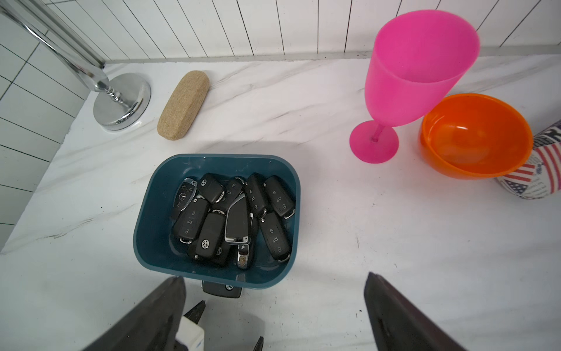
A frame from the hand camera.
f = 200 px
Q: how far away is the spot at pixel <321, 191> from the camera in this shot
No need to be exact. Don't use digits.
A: Thirteen inches
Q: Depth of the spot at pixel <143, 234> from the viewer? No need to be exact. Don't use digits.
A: Twelve inches
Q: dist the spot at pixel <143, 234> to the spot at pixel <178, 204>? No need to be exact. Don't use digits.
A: Three inches
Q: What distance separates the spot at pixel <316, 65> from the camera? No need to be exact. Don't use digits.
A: Sixteen inches
